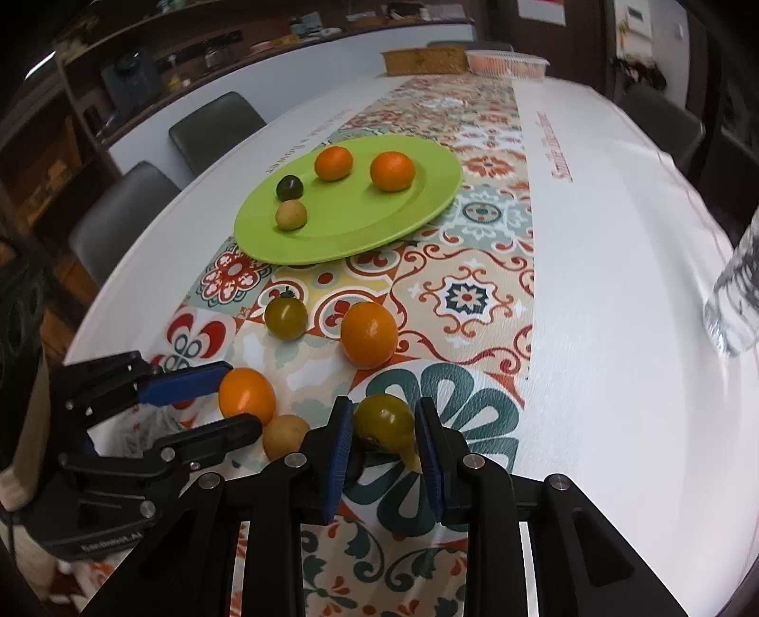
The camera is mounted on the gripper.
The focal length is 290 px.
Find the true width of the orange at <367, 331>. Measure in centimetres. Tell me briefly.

The real width of the orange at <367, 331> is roughly 3.0cm.

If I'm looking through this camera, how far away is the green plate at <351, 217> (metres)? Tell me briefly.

From the viewpoint of this photo, the green plate at <351, 217> is 0.234m away.

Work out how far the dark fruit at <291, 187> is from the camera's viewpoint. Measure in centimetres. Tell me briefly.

The dark fruit at <291, 187> sits 25.8cm from the camera.

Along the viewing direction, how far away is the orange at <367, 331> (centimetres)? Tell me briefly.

Along the camera's viewing axis, the orange at <367, 331> is 14.5cm out.

